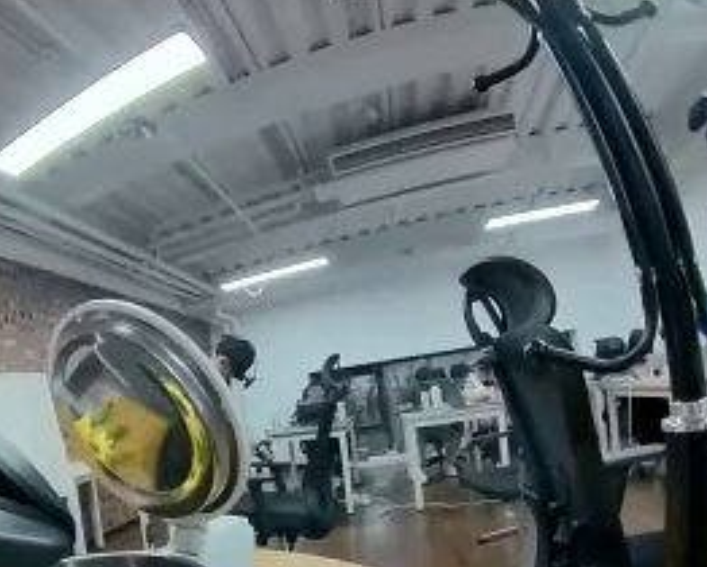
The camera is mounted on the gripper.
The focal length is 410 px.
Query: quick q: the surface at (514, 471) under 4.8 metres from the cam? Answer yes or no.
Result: Yes.
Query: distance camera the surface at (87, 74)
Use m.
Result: 1.917
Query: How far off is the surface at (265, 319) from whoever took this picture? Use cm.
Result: 488.6
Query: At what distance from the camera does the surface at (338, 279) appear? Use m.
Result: 4.939
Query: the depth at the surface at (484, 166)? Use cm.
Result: 357.8
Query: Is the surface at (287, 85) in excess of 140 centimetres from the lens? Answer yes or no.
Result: Yes.
